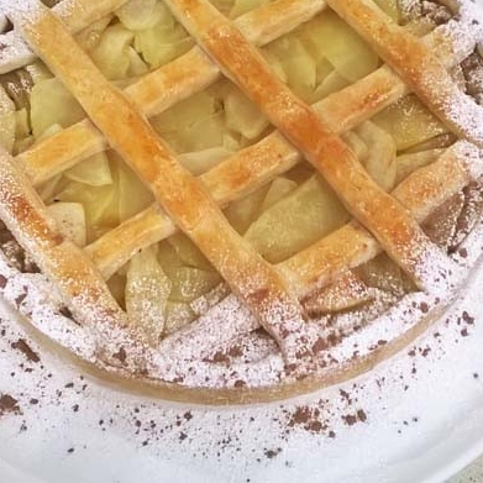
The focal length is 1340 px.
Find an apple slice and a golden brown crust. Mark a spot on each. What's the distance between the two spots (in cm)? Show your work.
Apple slice: pixel (297, 221), depth: about 59.8 cm
Golden brown crust: pixel (159, 172), depth: about 59.4 cm
Offset across the image: about 6.5 cm
Depth offset = 59.8 - 59.4 = 0.4 cm
Total distance = sqrt(offset across the image^2 + depth offset^2) = sqrt(6.5^2 + 0.4^2) = 6.5 cm
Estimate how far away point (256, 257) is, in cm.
58.0
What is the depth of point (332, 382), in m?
0.591
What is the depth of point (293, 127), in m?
0.606
